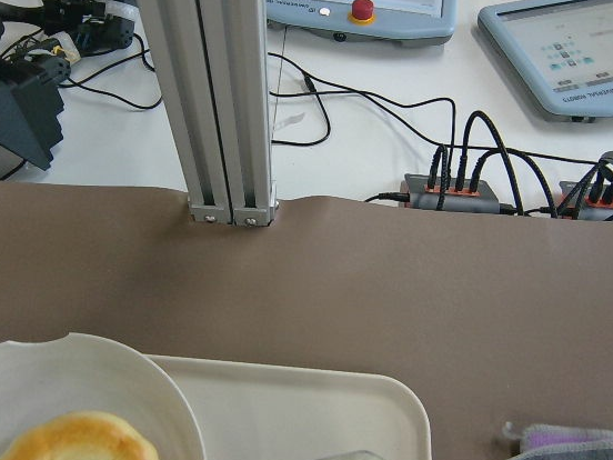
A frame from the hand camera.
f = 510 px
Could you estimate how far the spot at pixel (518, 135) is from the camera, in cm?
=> 62.3
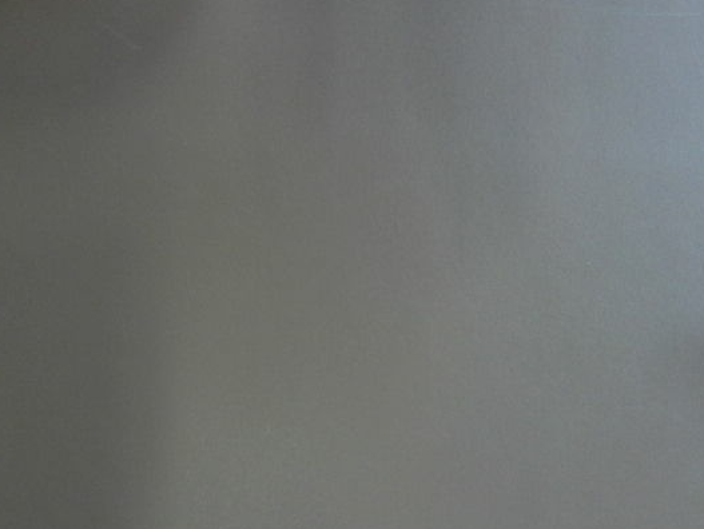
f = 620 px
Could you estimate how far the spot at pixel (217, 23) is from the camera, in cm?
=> 30.7
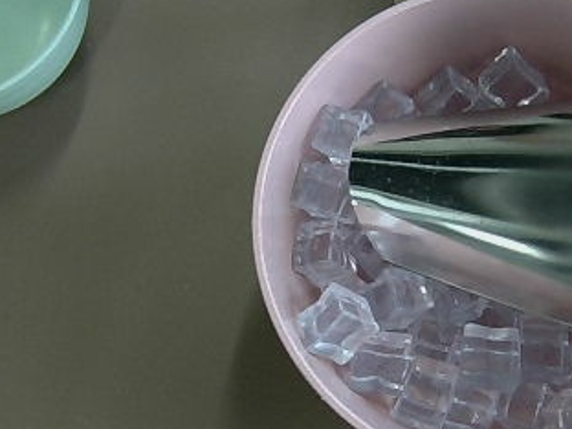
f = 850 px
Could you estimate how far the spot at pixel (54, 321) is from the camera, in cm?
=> 41.5
